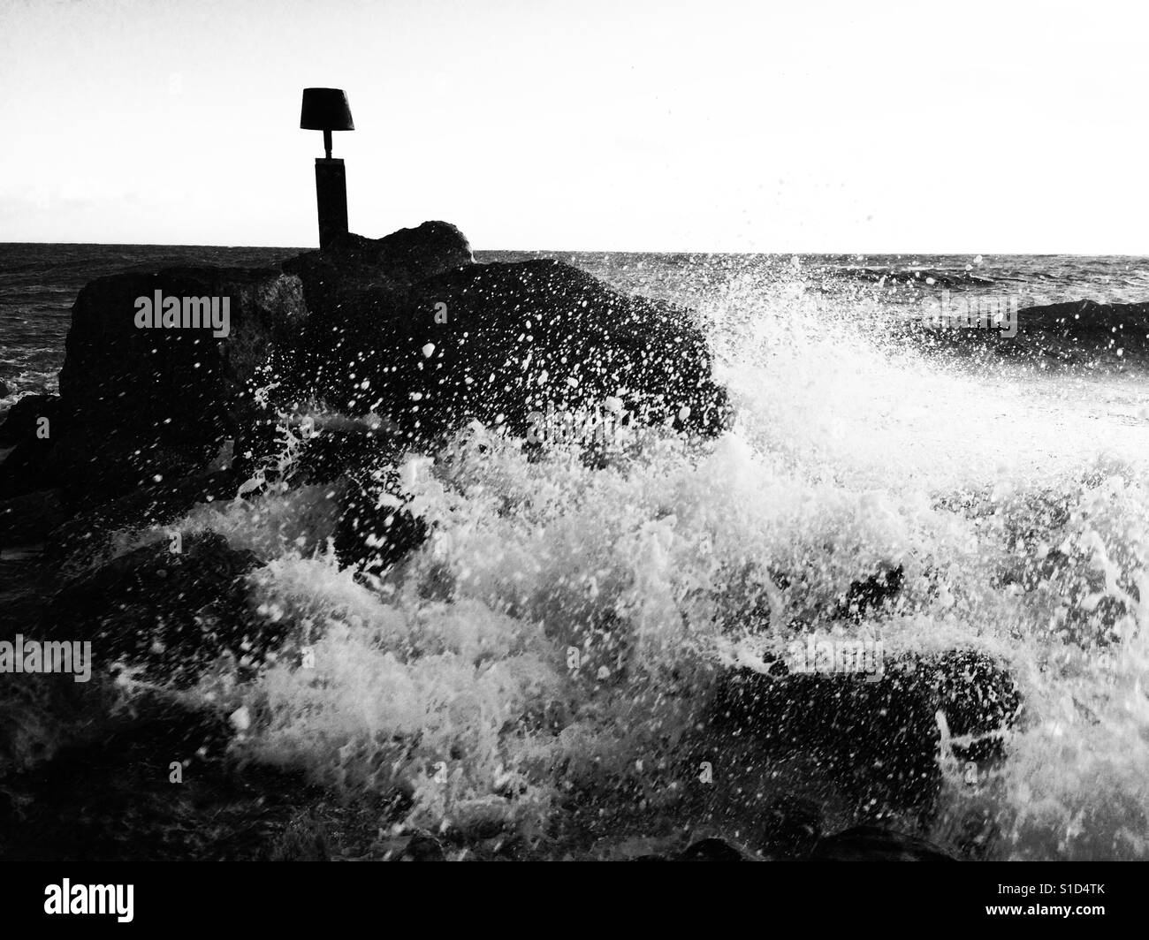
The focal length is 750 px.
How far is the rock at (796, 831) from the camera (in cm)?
317.8
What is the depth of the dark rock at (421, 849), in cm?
306.1
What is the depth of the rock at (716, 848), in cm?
275.2
